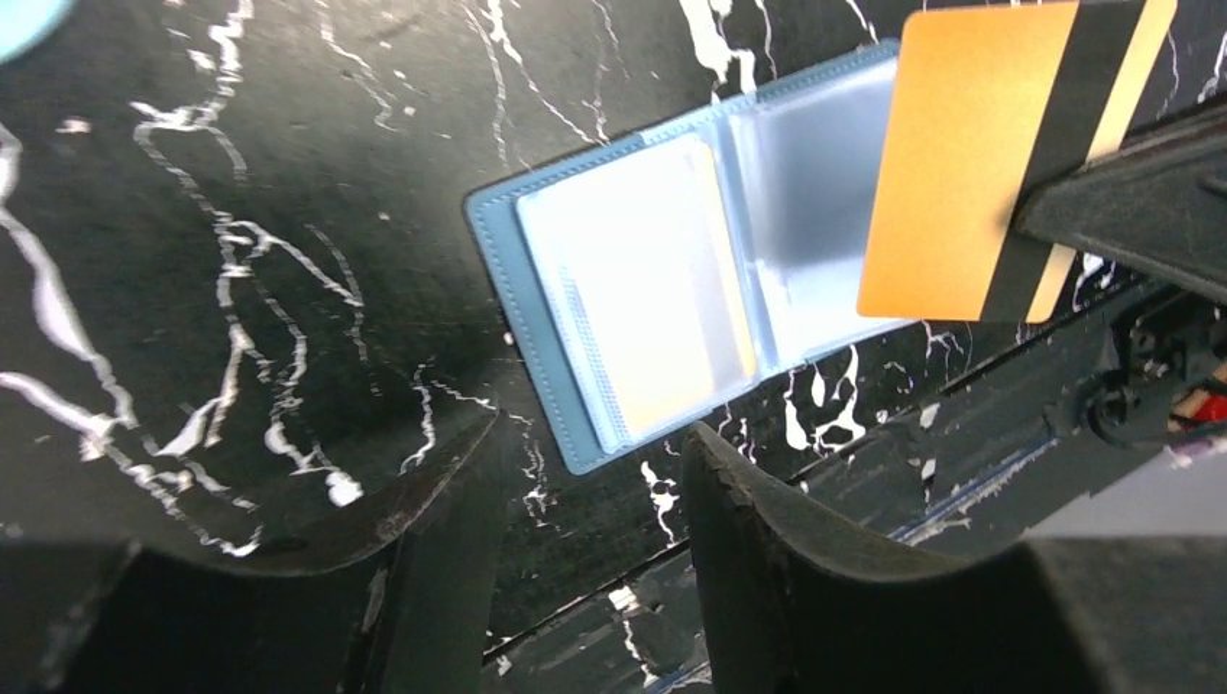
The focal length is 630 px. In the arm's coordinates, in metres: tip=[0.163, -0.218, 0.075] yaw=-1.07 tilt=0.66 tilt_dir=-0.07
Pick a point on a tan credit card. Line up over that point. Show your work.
Tan credit card: pixel (1020, 80)
Spot straight below the gripper: (520, 350)
Offset right in the picture ≈ 0.101 m
Offset up in the picture ≈ 0.078 m
Picture right, in the arm's axes = (cos(yaw), sin(yaw)) = (cos(-1.07), sin(-1.07)) = (0.480, -0.877)
Picture up, in the arm's axes = (-sin(yaw), cos(yaw)) = (0.877, 0.480)
Move = offset right · picture right + offset up · picture up = 0.101 · (0.480, -0.877) + 0.078 · (0.877, 0.480) = (0.117, -0.051) m
New position = tip + move = (0.163, -0.218) + (0.117, -0.051) = (0.280, -0.269) m
Length of the move = √(0.117² + (-0.051)²) = 0.128 m
Lined up before moving (within 0.02 m)? 0.128 ≥ 0.02, so no
